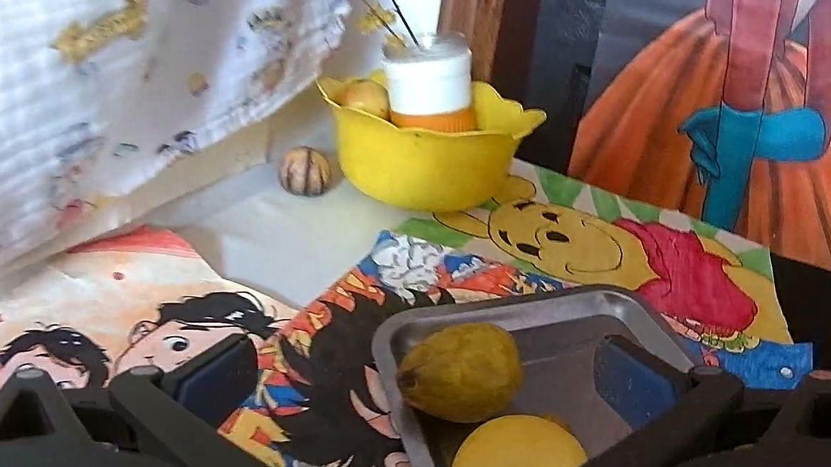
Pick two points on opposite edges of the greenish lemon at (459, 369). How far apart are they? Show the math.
True size ≈ 5.2 cm
Edge pixels: (459, 324), (459, 423)
Size in pixels = 423 − 324 = 99 px
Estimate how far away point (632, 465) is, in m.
0.064
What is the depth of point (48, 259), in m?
0.292
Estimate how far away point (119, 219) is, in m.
0.332
